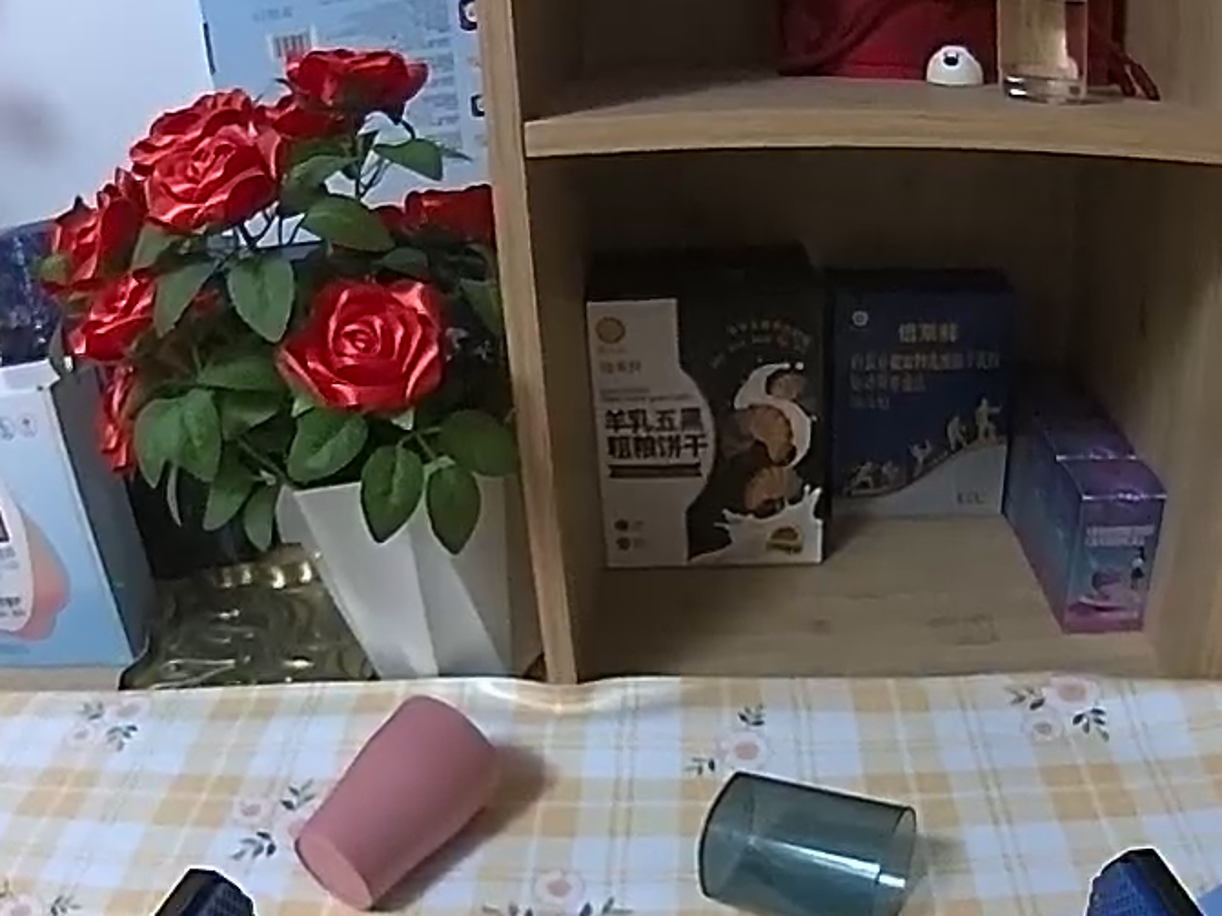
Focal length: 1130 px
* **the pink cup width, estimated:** 62 millimetres
